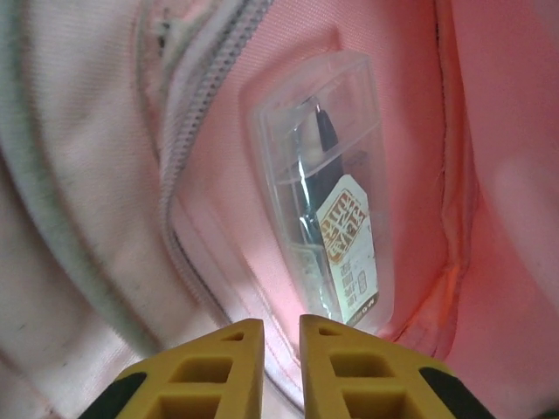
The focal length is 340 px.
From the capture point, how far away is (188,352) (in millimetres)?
72

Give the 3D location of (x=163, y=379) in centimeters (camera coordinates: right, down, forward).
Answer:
(-2.1, 3.2, 6.2)

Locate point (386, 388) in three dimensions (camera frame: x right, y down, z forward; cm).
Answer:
(1.9, 3.1, 5.8)

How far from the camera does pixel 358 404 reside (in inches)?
2.34

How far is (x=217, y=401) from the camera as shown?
0.058 m

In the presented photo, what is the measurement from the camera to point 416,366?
0.063m

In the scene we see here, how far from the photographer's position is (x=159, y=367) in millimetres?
66

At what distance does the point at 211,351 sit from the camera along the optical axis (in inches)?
2.84

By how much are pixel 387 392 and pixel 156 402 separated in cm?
3.9

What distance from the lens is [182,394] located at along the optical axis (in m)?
0.059

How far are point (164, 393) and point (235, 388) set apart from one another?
12 millimetres

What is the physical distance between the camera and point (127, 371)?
0.213 feet
